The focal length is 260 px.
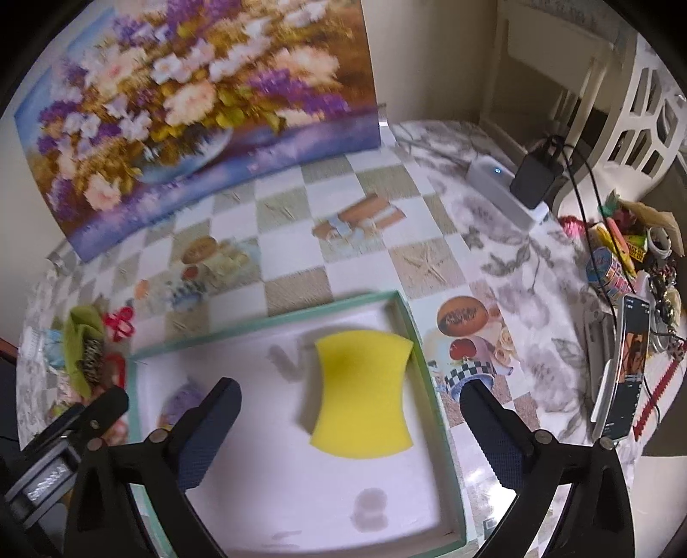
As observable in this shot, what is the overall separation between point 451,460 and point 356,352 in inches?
4.39

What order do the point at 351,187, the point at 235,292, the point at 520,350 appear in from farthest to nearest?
1. the point at 351,187
2. the point at 235,292
3. the point at 520,350

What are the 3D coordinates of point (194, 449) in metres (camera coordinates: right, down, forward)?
(-0.049, 0.047, 0.064)

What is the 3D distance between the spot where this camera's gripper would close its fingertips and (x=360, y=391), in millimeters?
60

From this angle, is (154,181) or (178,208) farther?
(178,208)

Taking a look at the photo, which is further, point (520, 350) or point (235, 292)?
point (235, 292)

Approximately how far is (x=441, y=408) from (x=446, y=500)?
89 mm

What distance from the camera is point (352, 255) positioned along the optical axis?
0.264 metres

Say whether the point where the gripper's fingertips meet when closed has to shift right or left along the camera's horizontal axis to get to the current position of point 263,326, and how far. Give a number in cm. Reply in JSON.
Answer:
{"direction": "left", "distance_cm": 7.4}

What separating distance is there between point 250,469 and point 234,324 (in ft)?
0.462

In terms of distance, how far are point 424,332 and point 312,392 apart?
0.110 metres

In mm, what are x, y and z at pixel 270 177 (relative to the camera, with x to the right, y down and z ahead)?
(-107, -173, 324)

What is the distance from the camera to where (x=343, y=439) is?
0.170 metres

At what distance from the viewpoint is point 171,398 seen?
0.215 m

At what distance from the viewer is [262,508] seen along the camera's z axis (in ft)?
0.562

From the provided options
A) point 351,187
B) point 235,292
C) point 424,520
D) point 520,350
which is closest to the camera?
point 424,520

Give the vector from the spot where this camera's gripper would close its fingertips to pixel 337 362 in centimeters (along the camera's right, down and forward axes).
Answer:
(-0.9, 0.8, 6.4)

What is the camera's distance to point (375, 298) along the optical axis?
0.715 ft

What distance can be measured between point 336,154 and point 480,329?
29.2cm

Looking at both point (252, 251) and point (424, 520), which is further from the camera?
point (252, 251)

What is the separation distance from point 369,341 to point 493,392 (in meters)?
0.125

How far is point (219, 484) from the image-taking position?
0.180 metres

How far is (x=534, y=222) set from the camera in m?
0.247

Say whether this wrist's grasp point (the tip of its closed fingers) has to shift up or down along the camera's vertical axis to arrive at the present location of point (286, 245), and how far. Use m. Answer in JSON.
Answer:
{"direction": "up", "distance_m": 0.098}

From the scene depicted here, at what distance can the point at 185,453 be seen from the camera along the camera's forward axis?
2.30 inches

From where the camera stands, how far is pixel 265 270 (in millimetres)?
265

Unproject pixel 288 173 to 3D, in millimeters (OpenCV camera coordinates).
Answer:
(-81, -176, 323)
